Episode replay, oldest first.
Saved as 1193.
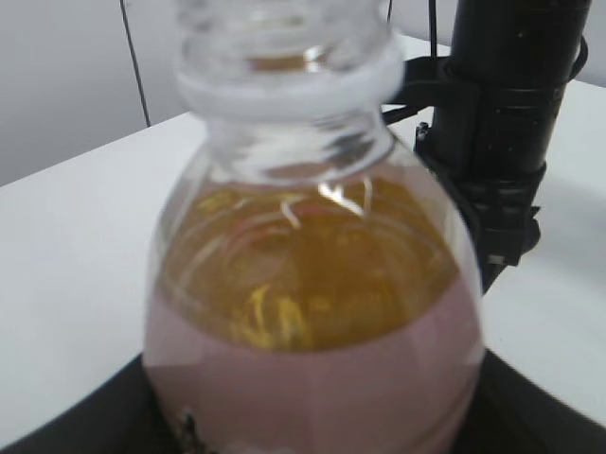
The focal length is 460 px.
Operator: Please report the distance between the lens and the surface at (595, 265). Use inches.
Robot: 12.1in
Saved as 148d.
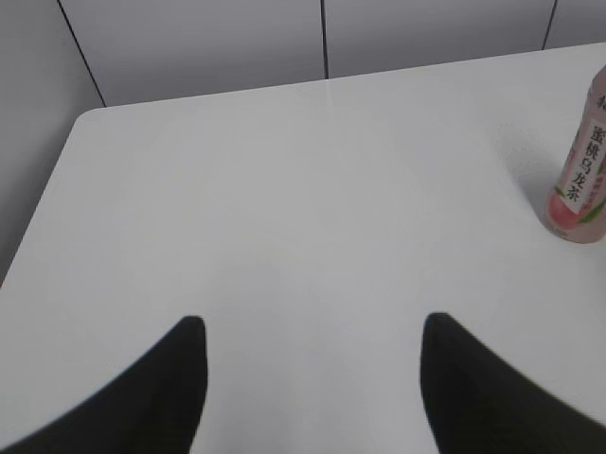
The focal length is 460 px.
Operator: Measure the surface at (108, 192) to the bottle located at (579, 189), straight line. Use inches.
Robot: 19.9in
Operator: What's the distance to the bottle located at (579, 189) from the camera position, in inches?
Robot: 16.7in
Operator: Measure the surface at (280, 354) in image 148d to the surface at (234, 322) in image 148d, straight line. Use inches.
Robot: 2.2in
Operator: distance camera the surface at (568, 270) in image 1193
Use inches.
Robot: 11.9in
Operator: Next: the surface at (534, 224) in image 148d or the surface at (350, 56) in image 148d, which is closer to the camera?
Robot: the surface at (534, 224) in image 148d
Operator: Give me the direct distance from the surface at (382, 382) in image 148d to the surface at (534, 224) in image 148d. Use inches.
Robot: 9.3in
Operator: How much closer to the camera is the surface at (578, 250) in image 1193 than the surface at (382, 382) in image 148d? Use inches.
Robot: 2.1in
